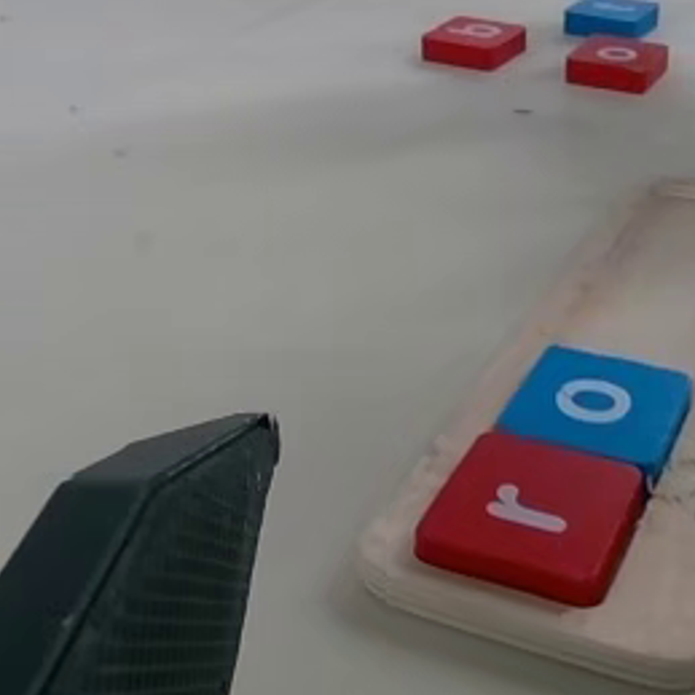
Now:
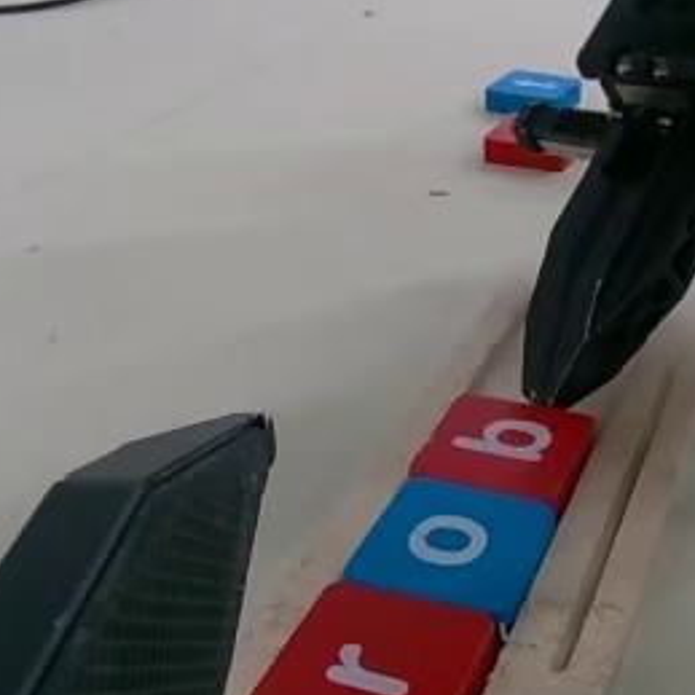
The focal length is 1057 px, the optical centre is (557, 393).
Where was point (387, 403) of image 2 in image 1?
[504, 284]
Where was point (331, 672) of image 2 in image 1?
[491, 507]
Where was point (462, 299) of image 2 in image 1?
[566, 194]
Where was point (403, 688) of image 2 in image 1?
[561, 524]
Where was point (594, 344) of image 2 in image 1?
moved
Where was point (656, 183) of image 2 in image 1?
moved
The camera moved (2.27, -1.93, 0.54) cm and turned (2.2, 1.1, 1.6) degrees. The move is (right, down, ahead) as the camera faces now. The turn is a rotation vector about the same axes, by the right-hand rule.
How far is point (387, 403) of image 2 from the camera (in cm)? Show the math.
Same point in image 1: (504, 284)
Lens distortion: small
Corrected for the turn = (504, 284) rotated by (-2.2, -1.1, -1.6) degrees = (481, 327)
Shift in x = 481 - 387 = 94 px
Pixels from centre = 481 - 557 = -76 px
Depth = (focal length * move right - pixels from centre * move ahead) / shift = (1057 * 2.27 - (-76) * 0.54) / 94 = (2399.39 - (-41.04)) / 94 = 2440.43 / 94 = 26.0 cm
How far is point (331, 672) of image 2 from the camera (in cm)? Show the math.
Same point in image 1: (491, 507)
Lens distortion: small
Corrected for the turn = (491, 507) rotated by (-2.2, -1.1, -1.6) degrees = (474, 551)
Shift in x = 474 - 331 = 143 px
Pixels from centre = 474 - 557 = -83 px
Depth = (focal length * move right - pixels from centre * move ahead) / shift = (1057 * 2.27 - (-83) * 0.54) / 143 = (2399.39 - (-44.82)) / 143 = 2444.21 / 143 = 17.1 cm
